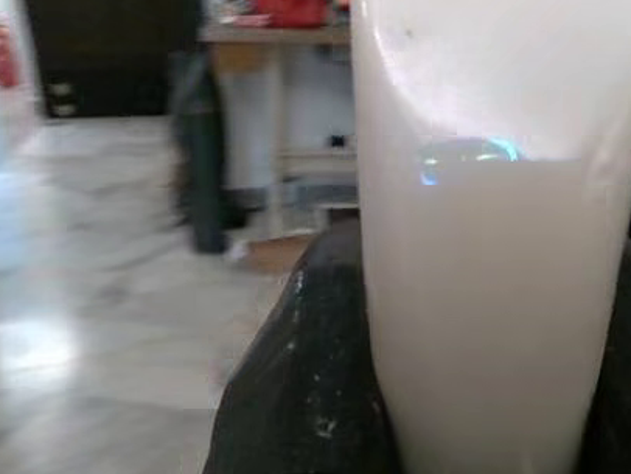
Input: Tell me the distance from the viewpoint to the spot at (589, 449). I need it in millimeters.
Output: 59 millimeters
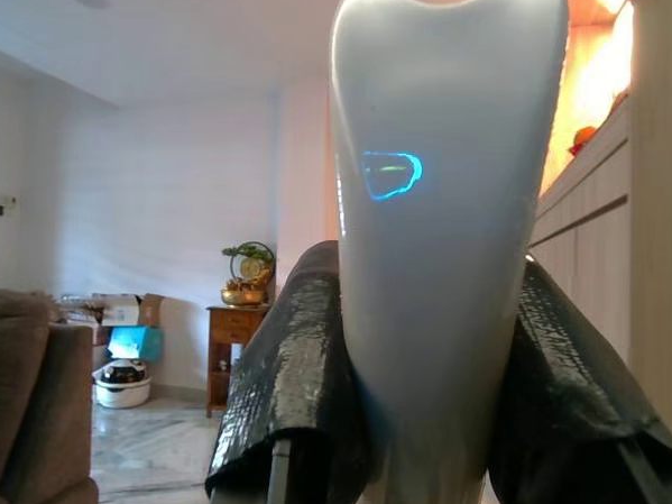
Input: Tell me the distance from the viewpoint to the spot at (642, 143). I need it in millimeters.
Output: 796 millimeters
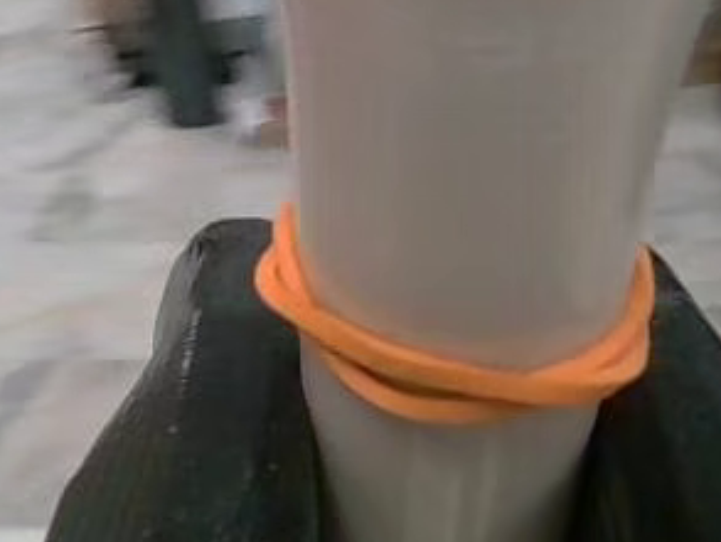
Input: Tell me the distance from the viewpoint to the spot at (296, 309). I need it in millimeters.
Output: 63 millimeters
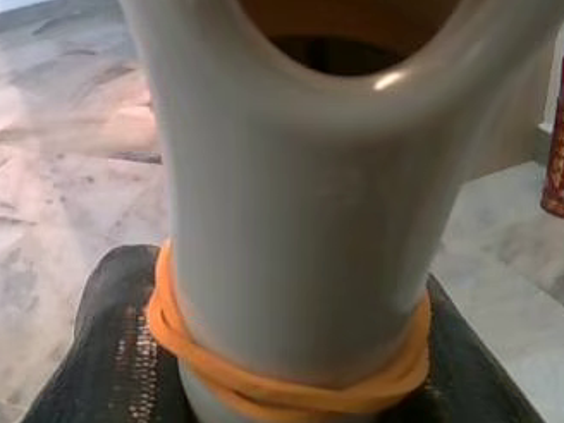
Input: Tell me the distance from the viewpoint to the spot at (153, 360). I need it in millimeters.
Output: 68 millimeters
